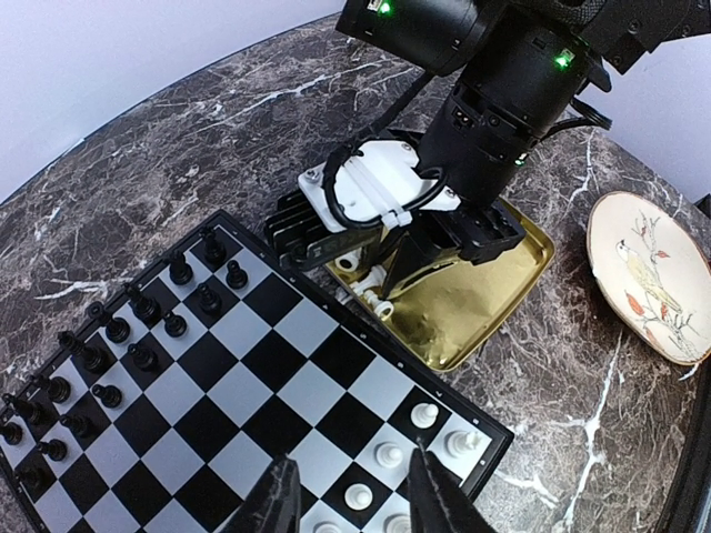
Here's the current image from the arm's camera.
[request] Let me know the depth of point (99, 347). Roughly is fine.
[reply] Approximately 231 mm.
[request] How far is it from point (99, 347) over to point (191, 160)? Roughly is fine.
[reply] Just about 207 mm.
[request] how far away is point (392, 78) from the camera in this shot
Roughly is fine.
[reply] Somewhere near 457 mm.
